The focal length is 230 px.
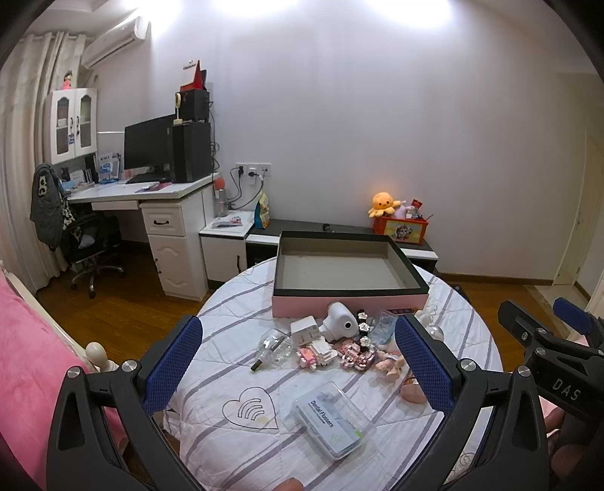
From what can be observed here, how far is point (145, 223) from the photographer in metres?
1.17

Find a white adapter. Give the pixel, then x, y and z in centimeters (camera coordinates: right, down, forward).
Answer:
(304, 329), at (1.1, 11.4, 31.5)

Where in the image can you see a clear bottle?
[274,346]

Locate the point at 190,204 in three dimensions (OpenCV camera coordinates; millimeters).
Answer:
(-599, -250, 1207)

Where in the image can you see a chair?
[91,242]

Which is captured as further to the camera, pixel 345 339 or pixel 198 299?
pixel 198 299

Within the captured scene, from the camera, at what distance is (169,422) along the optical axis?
0.635ft

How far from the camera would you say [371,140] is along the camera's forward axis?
4.398 ft

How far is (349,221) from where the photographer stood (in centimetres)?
161.0

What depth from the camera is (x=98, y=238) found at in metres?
1.29

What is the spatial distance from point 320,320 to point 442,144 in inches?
61.23

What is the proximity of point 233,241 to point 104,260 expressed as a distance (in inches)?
49.55

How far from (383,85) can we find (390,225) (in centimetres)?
93.0

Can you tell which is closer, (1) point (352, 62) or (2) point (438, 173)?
(1) point (352, 62)

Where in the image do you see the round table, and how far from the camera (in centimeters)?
[242, 378], 27.1 centimeters

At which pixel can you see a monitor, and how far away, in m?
(151, 147), 1.331 m

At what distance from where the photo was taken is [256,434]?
0.658 ft

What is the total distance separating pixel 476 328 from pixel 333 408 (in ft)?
1.11

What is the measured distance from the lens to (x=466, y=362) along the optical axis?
6.2 cm

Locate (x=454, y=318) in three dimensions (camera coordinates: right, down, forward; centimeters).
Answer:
(31.3, 14.0, 36.9)

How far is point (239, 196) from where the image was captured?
1603 mm
